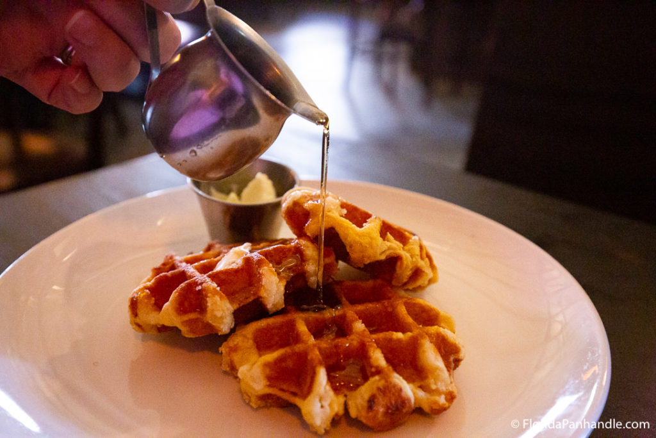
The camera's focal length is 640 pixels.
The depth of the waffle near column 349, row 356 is 0.276 meters.
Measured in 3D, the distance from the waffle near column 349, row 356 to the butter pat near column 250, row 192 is 0.125 meters.
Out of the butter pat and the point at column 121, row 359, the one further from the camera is the butter pat.
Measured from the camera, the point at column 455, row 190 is 0.478 meters away.
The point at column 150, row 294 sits 0.282 meters from the camera.
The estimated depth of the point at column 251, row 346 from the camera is 0.275 meters.
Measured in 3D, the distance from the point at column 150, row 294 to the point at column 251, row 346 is 0.050 meters.
